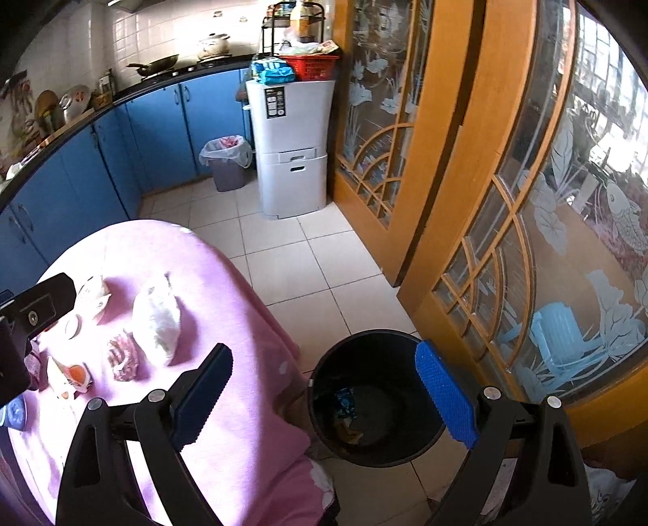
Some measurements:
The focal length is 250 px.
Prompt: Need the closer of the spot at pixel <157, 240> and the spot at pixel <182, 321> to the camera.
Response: the spot at pixel <182, 321>

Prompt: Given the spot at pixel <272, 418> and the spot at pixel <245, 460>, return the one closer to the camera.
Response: the spot at pixel <245, 460>

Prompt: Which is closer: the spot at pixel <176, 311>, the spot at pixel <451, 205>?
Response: the spot at pixel <176, 311>

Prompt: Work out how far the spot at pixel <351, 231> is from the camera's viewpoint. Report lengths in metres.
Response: approx. 1.193 m

